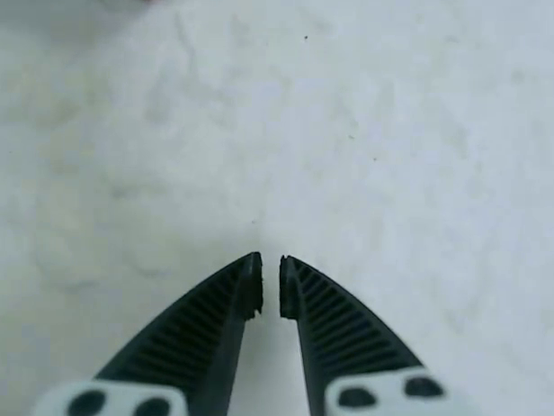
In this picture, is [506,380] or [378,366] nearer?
[378,366]

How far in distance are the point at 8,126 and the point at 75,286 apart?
62 millimetres

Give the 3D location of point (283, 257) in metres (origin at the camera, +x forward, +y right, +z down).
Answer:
(0.131, 0.002, 0.016)

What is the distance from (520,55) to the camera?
5.34 inches

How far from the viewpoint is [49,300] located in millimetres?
137

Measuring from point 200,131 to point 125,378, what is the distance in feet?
0.273

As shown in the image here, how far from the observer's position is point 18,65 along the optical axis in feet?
0.490

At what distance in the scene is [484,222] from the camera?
130 millimetres

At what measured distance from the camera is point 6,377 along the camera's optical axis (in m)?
0.134

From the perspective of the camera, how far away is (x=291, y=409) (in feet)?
0.416

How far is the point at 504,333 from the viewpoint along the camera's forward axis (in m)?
0.125

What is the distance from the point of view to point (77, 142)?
0.471 feet

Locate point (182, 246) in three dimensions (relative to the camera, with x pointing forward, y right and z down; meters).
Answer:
(0.136, -0.031, 0.013)

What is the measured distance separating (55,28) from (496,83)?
6.19 inches

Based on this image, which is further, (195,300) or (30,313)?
(30,313)

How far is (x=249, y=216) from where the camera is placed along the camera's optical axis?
0.135 metres

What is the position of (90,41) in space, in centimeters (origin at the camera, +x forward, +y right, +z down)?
(14.9, -6.7, -6.0)

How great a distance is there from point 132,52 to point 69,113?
0.031 meters

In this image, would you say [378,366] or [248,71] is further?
[248,71]

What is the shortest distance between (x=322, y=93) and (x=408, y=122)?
31 mm

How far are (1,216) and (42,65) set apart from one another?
55mm
